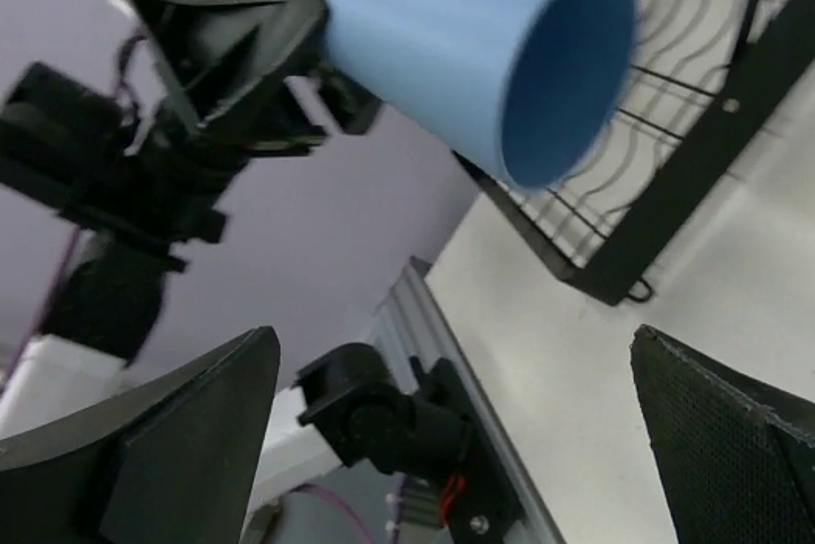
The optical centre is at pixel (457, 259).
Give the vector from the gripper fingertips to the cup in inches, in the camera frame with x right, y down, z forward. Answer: (0.3, -3.5, 2.2)
